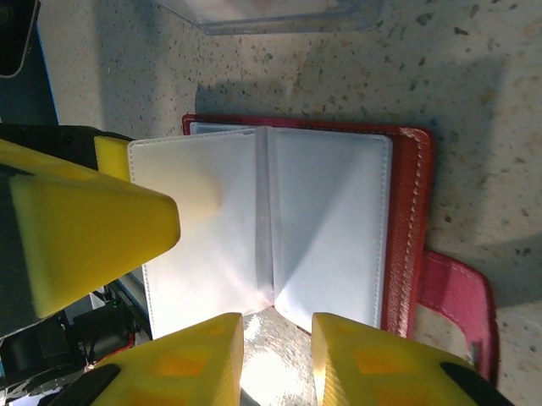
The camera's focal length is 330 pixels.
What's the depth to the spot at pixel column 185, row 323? 13.8 cm
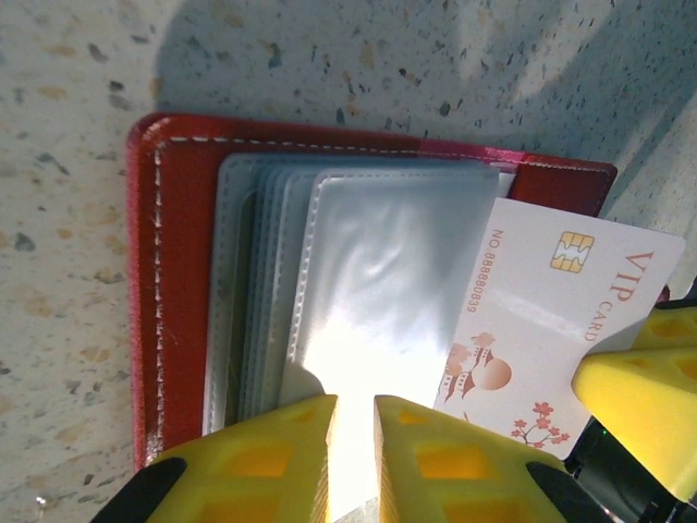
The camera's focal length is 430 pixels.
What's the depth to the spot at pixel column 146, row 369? 6.6 cm
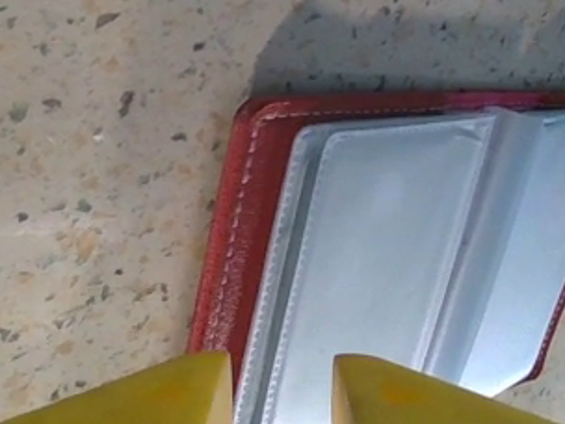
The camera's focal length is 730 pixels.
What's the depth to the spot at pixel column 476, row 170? 17.0 cm
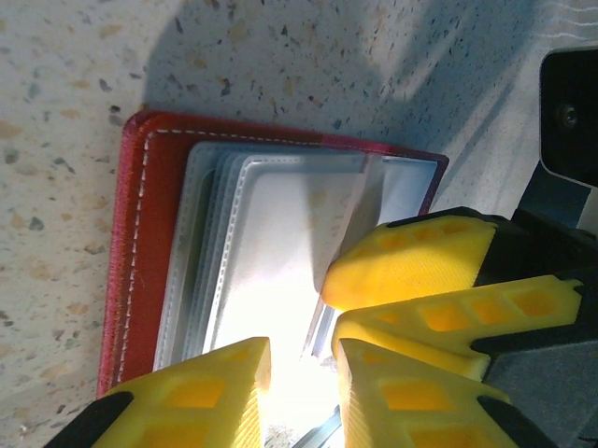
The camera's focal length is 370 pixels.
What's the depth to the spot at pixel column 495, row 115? 25.0 cm
